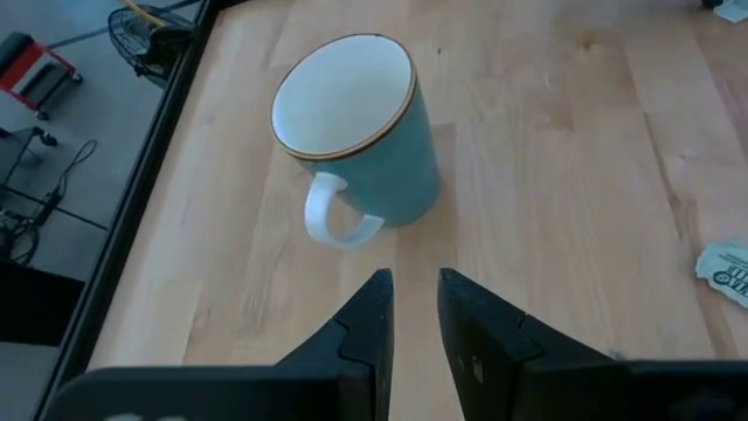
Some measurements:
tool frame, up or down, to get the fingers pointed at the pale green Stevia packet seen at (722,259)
Down.

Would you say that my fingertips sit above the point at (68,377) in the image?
Yes.

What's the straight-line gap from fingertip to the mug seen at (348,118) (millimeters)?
129 mm.

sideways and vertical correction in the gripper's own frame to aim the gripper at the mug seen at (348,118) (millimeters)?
27 mm to the left, 33 mm up.

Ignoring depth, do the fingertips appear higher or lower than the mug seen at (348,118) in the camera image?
Lower.

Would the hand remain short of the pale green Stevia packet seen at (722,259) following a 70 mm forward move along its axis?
Yes.

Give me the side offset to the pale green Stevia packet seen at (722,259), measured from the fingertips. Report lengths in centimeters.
19.3 cm to the right.

